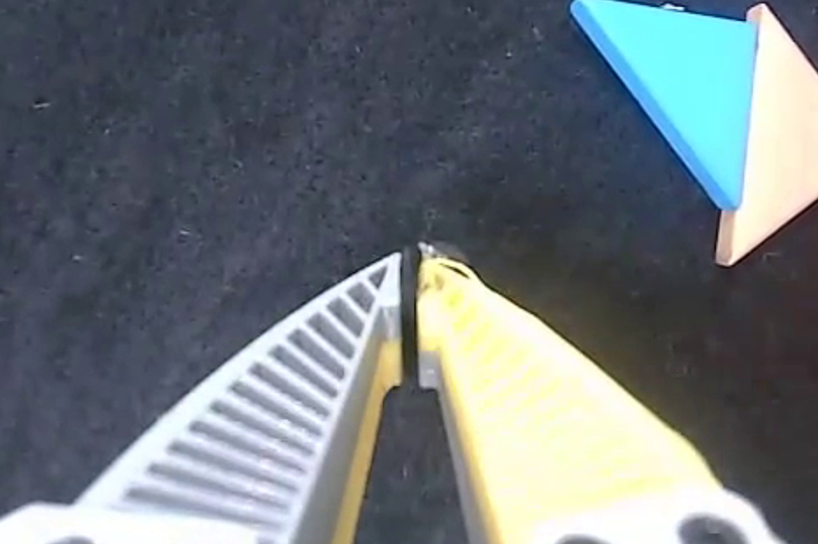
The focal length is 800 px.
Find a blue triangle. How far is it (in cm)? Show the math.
Pixel: (687, 64)
Edges: (646, 110), (754, 28)
Size in the image = √((754 - 646)² + (110 - 28)²) = 136 px
True size ≈ 2.5 cm
Depth = focal length × true size / size in the image = 800 × 2.5 / 136 = 14.7 cm
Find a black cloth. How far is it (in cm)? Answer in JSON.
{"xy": [246, 41], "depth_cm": 15.3}
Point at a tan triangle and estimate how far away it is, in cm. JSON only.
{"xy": [808, 143], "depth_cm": 14.8}
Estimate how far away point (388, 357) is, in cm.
11.4
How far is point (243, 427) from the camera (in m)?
0.090
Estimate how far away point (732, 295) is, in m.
0.154
